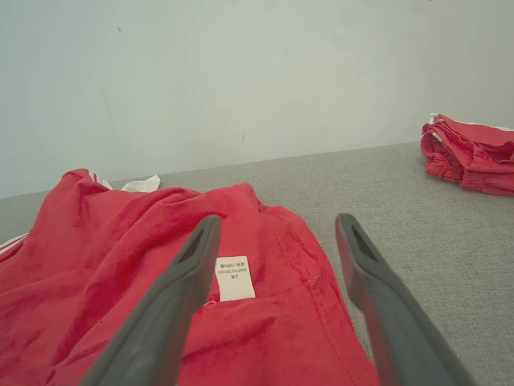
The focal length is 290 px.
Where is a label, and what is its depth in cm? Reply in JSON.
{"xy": [233, 278], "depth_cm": 20.3}
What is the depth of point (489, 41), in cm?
52.3
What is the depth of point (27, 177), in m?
0.688
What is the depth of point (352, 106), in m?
0.599
